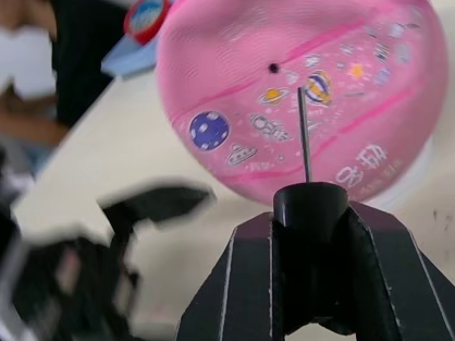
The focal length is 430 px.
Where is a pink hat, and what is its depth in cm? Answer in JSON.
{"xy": [327, 15], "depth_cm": 22.0}
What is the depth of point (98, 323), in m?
0.225
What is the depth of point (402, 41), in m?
0.205
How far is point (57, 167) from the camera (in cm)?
73.3
